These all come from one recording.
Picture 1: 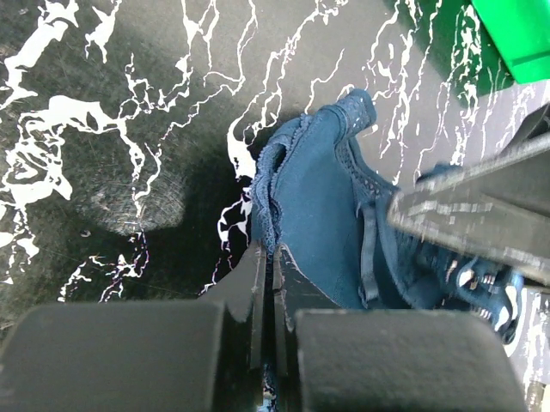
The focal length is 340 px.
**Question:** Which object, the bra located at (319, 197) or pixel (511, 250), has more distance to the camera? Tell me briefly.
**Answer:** I'd go with the bra located at (319, 197).

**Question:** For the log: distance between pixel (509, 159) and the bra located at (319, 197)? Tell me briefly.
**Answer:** Close to 0.083 meters.

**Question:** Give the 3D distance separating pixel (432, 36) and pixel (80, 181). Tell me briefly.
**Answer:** Estimated: 0.316 meters.

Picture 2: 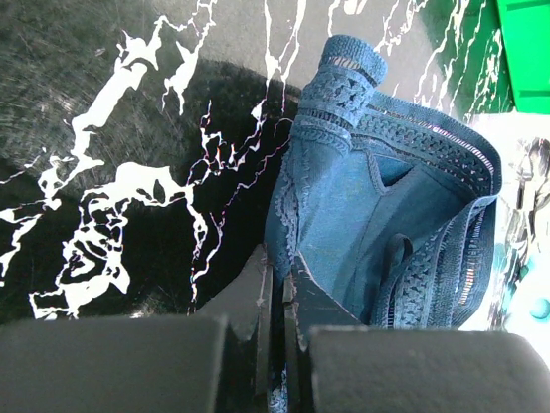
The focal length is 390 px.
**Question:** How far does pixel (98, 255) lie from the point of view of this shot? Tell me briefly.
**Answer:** It's 0.119 meters away.

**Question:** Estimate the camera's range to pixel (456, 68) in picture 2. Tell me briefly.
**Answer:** It's 0.305 meters away.

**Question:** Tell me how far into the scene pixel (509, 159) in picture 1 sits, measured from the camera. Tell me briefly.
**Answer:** About 0.129 meters from the camera.

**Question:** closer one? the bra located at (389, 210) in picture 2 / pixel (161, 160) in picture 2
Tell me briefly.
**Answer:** Pixel (161, 160) in picture 2 is the nearer one.

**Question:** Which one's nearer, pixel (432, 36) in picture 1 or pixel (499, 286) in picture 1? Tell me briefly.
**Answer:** Should be pixel (499, 286) in picture 1.

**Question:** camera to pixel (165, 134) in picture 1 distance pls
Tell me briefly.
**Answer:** Looks like 0.162 meters.

